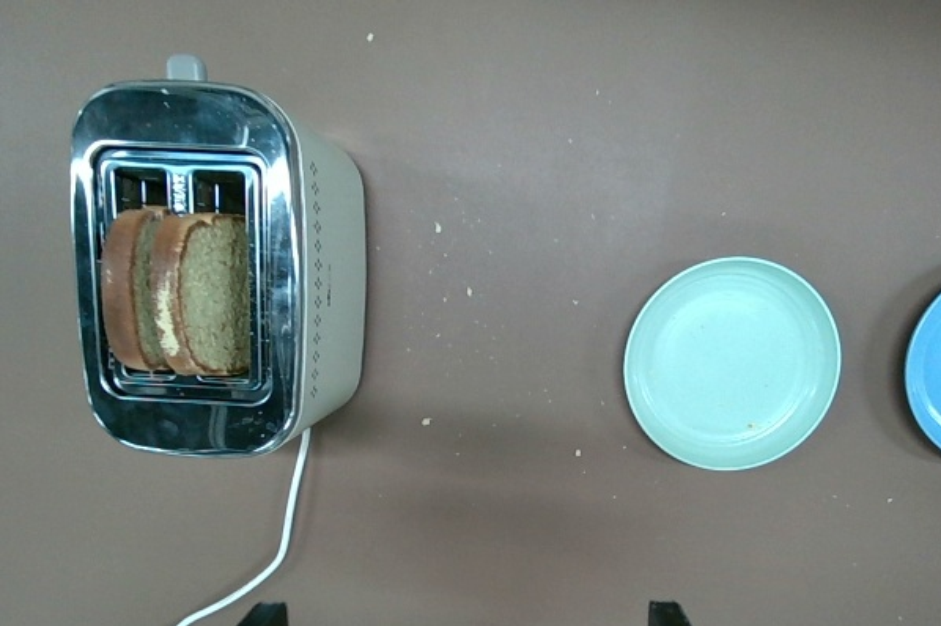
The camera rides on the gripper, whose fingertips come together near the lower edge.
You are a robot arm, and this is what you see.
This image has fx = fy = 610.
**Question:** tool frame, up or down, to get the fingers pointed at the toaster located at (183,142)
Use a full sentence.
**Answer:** In the gripper's own frame, pointing straight at the toaster located at (183,142) requires the gripper to move up.

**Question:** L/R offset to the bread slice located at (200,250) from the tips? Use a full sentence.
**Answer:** The off-center distance of the bread slice located at (200,250) from the gripper centerline is 18.1 centimeters left.

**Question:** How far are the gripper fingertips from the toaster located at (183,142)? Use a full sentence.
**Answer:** Right now, the toaster is 36.5 centimeters from the gripper tips.

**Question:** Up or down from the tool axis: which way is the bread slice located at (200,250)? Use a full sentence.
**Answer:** In the gripper's own frame, the vertical direction toward the bread slice located at (200,250) is up.

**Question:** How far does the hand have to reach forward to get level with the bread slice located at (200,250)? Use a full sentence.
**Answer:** The along-axis distance from the fingertips to the bread slice located at (200,250) works out to 22.3 centimeters.

